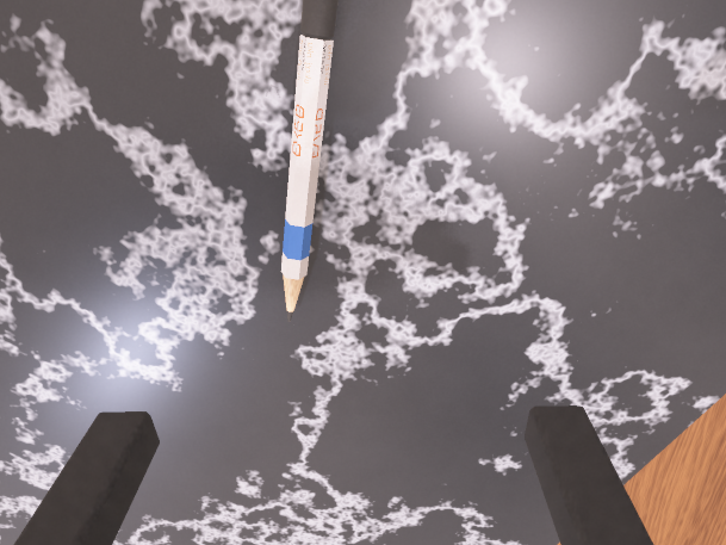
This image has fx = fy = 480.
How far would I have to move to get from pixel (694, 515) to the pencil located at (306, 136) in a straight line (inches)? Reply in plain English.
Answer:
The vector from pixel (694, 515) to the pencil located at (306, 136) has a length of 11.1 inches.
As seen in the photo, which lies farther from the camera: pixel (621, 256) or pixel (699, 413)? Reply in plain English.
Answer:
When pixel (621, 256) and pixel (699, 413) are compared by camera distance, the farther is pixel (699, 413).
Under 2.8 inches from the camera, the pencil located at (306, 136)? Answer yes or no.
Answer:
no
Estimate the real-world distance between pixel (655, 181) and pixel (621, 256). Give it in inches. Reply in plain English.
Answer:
Measured point to point, pixel (655, 181) and pixel (621, 256) are 1.2 inches apart.
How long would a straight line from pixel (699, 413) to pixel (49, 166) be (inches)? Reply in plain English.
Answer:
The distance separating pixel (699, 413) and pixel (49, 166) is roughly 11.2 inches.
